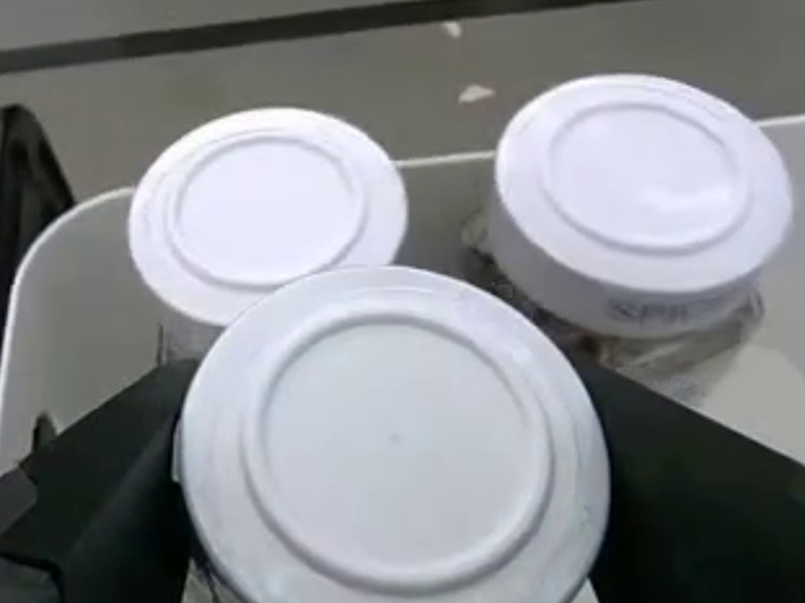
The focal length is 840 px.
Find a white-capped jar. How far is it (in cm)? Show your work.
Location: (392, 449)
Edge pixels: (185, 491), (606, 491)
Apparent size = 606 − 185 = 421 px
Physical size ≈ 4.4 cm
Distance = focal length × physical size ÷ apparent size = 840 × 4.4 ÷ 421 = 8.8 cm
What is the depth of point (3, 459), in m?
0.147
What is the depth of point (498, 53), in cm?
150.0
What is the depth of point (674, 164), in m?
0.132
